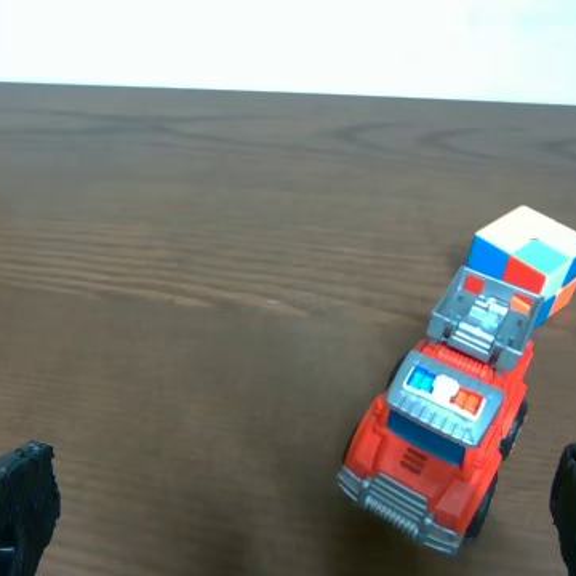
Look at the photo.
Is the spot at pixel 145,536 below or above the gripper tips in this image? below
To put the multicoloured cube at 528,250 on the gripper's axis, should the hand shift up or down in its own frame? down
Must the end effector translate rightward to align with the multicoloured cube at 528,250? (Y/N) Y
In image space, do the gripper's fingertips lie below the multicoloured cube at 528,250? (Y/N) Y
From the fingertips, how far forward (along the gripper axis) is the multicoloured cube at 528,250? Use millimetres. 203
